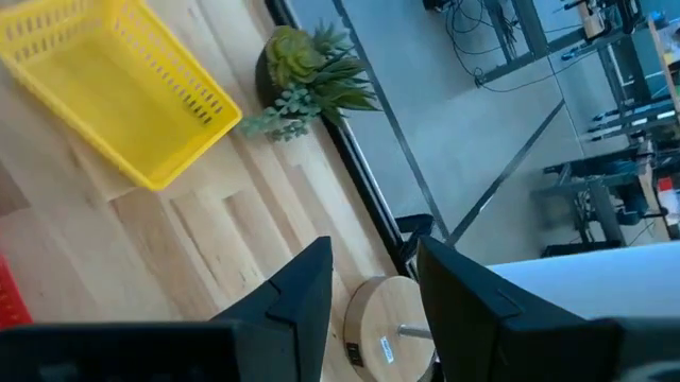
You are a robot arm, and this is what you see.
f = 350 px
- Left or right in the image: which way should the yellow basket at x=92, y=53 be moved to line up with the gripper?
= right
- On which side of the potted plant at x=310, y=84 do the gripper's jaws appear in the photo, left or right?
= right
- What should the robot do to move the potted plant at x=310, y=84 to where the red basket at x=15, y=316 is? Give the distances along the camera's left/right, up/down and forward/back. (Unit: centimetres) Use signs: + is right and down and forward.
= (-19.3, 20.7, -14.4)
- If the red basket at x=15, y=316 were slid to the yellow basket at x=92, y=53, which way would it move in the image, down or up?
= up
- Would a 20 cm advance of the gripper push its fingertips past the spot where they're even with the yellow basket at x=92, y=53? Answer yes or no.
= no
